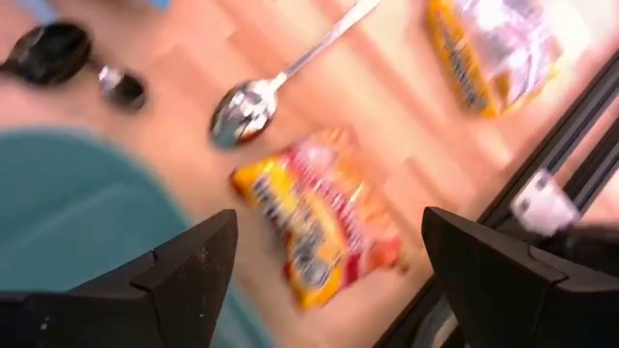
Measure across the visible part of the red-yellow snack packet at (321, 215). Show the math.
True size ≈ 10.9 cm
Endpoints: (286, 151), (356, 279)
Size in the image = √((356 - 286)² + (279 - 151)²) = 146 px
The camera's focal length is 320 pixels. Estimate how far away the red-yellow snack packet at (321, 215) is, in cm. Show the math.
Depth = focal length · true size / size in the image = 320 · 10.9 / 146 = 23.9 cm
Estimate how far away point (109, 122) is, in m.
0.24
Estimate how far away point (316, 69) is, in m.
0.28
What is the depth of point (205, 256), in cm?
8.0
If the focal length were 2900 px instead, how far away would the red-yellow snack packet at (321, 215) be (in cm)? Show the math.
Depth = focal length · true size / size in the image = 2900 · 10.9 / 146 = 216.5 cm
